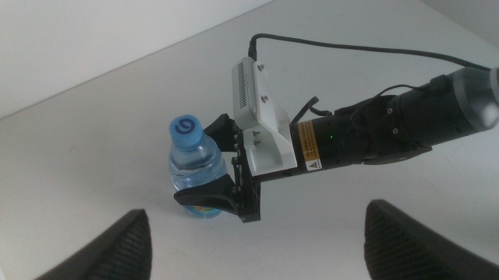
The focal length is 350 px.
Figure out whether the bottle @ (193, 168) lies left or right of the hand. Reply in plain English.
Relative to my fingers, the bottle @ (193, 168) is on my left.
